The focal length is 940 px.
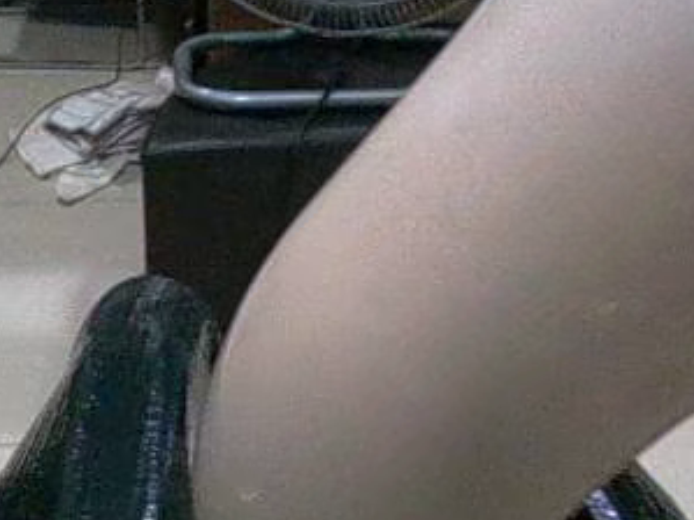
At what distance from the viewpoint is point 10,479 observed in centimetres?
6.1

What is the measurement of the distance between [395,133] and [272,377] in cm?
1.7

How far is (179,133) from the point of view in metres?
0.922

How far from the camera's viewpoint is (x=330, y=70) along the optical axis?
1.015 m

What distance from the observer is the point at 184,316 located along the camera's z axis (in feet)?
0.256

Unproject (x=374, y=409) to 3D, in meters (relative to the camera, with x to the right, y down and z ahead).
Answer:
(0.001, 0.009, 0.057)

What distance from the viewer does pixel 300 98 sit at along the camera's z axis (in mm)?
957

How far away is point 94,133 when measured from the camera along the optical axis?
1338mm

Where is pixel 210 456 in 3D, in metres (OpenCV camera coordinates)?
(-0.009, 0.013, 0.063)

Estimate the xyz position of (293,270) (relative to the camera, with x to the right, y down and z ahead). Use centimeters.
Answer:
(-0.4, 0.1, 6.1)

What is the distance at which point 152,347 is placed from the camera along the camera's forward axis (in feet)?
0.229

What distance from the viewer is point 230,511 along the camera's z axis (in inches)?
2.42

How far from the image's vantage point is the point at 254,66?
3.370 ft
